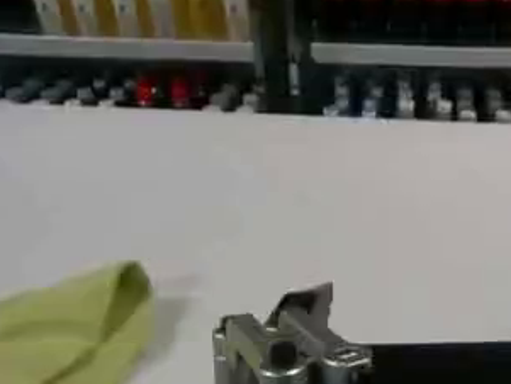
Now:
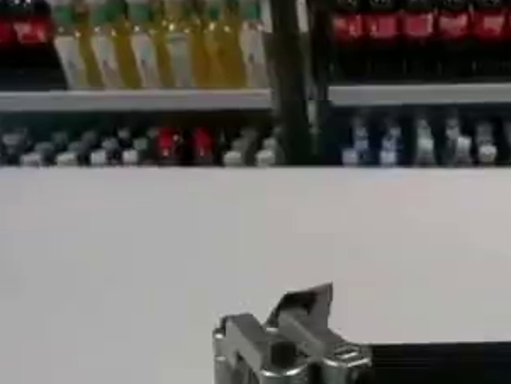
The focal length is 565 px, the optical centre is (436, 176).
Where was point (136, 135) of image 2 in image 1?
[112, 84]
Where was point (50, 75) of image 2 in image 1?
[23, 18]
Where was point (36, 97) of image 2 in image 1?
[7, 40]
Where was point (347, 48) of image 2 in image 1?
[330, 4]
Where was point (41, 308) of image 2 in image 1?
[21, 235]
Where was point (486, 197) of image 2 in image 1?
[464, 150]
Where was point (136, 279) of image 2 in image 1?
[117, 212]
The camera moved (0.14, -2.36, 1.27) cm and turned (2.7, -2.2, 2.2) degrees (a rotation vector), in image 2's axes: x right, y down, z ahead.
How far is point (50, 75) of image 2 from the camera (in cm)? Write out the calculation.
Match in image 1: (23, 18)
Lens distortion: too large to triangulate
Estimated depth ≈ 112.8 cm
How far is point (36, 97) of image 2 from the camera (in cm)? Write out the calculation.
Match in image 1: (7, 40)
Lens distortion: too large to triangulate
Estimated depth ≈ 110.3 cm
